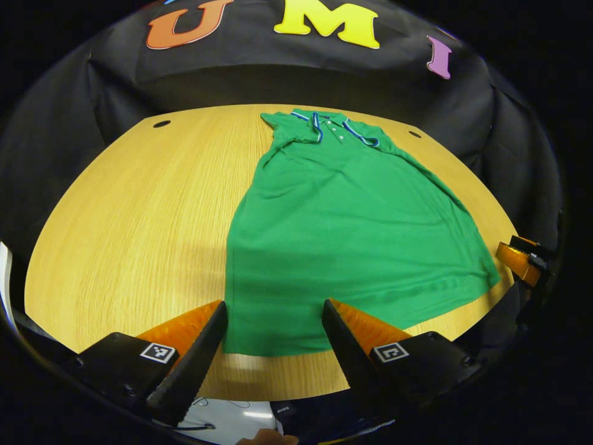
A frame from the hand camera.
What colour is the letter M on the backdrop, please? Yellow
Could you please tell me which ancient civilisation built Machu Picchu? The Inca
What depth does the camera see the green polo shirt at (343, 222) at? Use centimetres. 22 centimetres
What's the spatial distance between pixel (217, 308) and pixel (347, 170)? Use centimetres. 26 centimetres
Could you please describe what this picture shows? A short-sleeved polo shirt is spread out on a light wooden table in front of a black backdrop with colourful letters, with gripper fingers visible at the bottom.
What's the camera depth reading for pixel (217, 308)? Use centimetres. 12 centimetres
